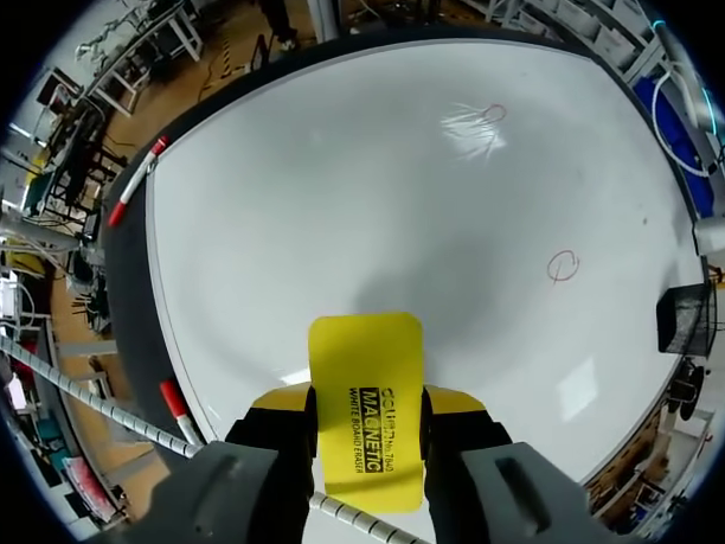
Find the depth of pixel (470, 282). Approximately 16.7 centimeters.
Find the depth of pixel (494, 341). Approximately 15.9 centimeters.
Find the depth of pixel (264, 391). Approximately 16.6 centimeters.
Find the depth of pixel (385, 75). Approximately 20.3 centimeters.
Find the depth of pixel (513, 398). Approximately 15.0 centimeters.
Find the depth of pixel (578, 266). Approximately 16.0 centimeters.
